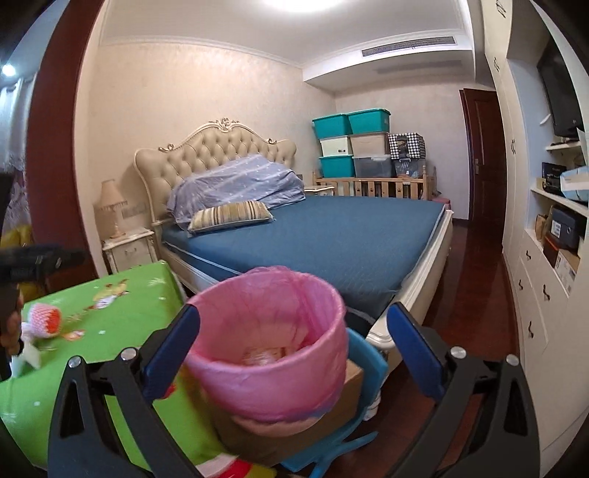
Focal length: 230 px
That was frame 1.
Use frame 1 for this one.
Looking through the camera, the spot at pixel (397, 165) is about 2.7 m away.
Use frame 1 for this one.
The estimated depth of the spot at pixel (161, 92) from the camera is 1.7 m.
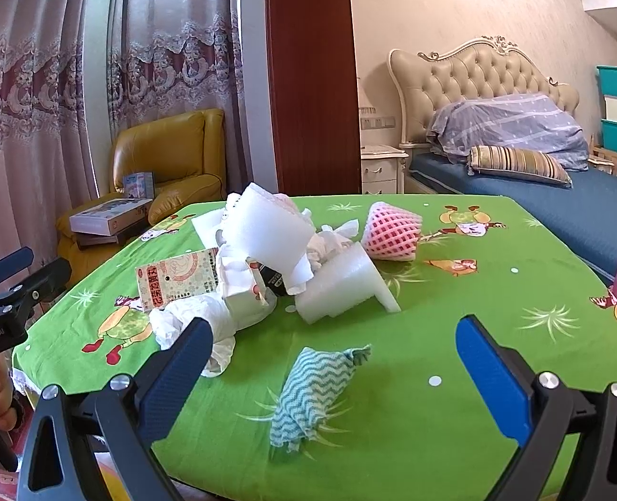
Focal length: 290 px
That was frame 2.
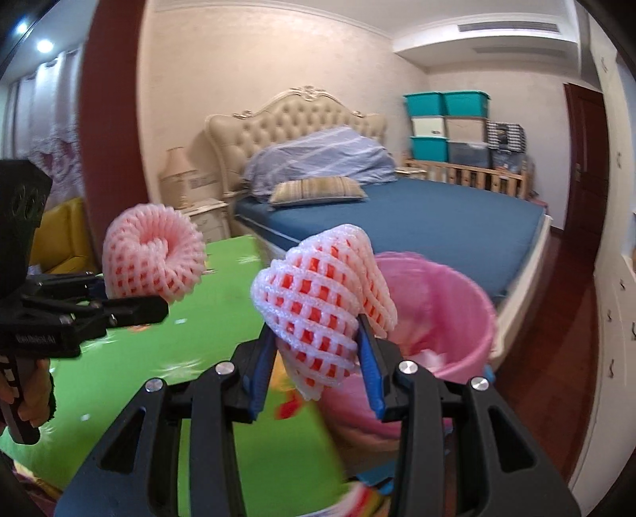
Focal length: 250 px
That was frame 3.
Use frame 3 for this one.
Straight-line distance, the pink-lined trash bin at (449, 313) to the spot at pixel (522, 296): 0.5 m.
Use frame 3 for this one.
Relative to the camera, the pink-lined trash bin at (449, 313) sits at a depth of 0.3 m.
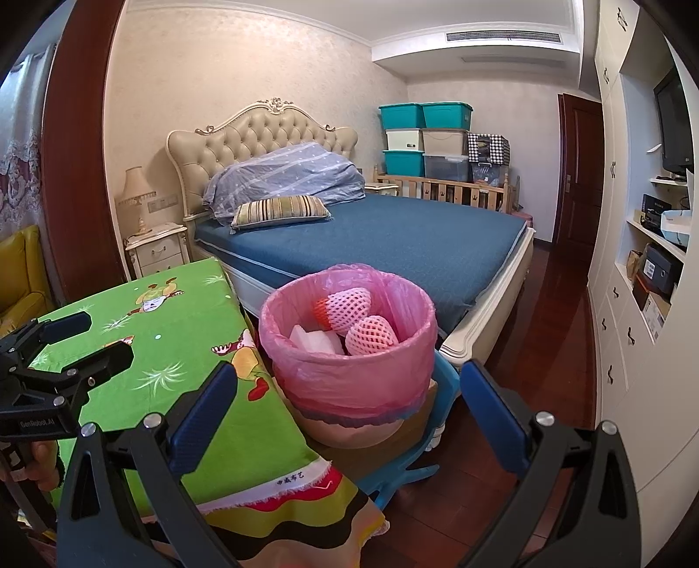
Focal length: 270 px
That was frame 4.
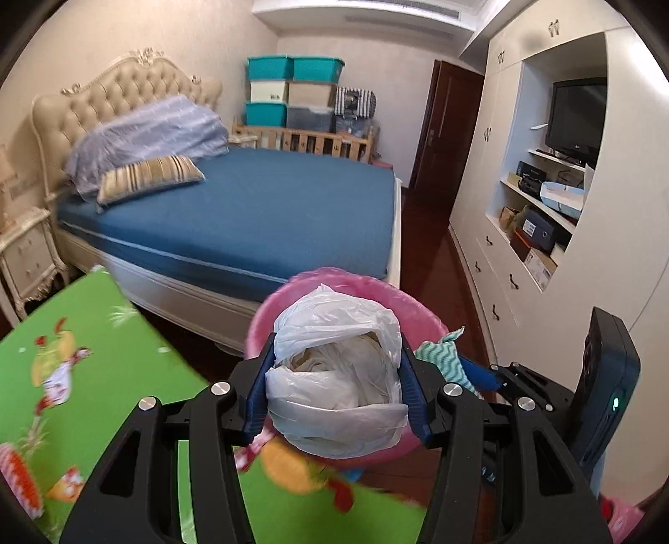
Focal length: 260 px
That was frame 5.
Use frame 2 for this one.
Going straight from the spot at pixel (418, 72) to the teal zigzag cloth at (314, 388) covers 2.2 m.
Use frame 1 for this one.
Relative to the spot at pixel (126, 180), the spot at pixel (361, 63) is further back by 0.8 m.
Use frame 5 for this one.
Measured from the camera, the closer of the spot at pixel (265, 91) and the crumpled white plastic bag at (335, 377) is the crumpled white plastic bag at (335, 377).
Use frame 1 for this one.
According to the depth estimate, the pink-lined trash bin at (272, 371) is 0.2 m from the camera.
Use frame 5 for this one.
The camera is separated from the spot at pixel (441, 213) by 3.2 m.
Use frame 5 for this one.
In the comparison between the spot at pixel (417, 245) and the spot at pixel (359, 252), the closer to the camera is the spot at pixel (359, 252).
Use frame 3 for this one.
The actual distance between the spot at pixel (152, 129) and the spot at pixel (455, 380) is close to 2.3 m.
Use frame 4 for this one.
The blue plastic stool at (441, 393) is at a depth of 0.5 m.
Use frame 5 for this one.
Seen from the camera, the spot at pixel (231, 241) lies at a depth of 0.7 m.
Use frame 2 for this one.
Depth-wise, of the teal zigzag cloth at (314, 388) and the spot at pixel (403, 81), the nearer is the teal zigzag cloth at (314, 388).
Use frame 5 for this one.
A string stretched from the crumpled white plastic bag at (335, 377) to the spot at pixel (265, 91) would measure 3.5 m.
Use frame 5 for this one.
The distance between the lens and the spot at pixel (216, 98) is 2.1 m.
